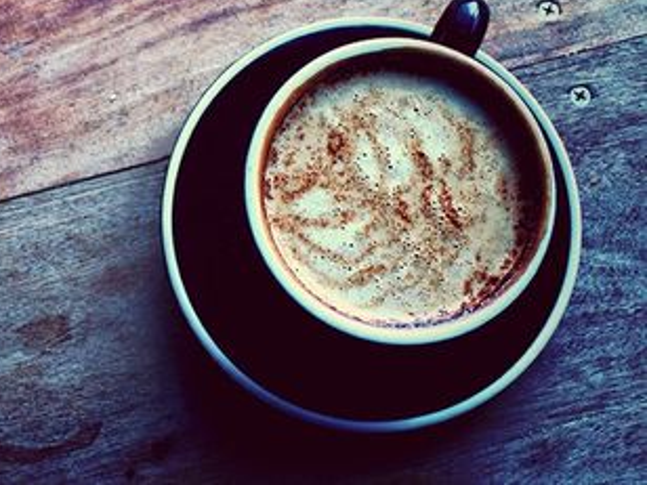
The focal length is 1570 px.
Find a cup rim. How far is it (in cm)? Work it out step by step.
Location: (284, 269)
Edges: (280, 89), (498, 313)
Apparent size = sqrt((498 - 280)^2 + (313 - 89)^2) = 313 px
Real size ≈ 10.2 cm
Depth = focal length * real size / apparent size = 1570 * 10.2 / 313 = 51.2 cm
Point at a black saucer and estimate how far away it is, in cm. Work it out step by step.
Location: (295, 332)
Edges: (177, 152), (484, 399)
Apparent size = sqrt((484 - 177)^2 + (399 - 152)^2) = 394 px
Real size ≈ 13.8 cm
Depth = focal length * real size / apparent size = 1570 * 13.8 / 394 = 55.0 cm
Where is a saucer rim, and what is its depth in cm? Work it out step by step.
Location: (326, 416)
Edges: (179, 135), (549, 336)
Apparent size = sqrt((549 - 179)^2 + (336 - 135)^2) = 421 px
Real size ≈ 14.8 cm
Depth = focal length * real size / apparent size = 1570 * 14.8 / 421 = 55.2 cm
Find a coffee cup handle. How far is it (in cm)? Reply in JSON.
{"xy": [463, 24], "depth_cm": 52.2}
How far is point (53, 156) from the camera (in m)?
0.612
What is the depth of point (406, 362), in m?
0.527
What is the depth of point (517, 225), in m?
0.520
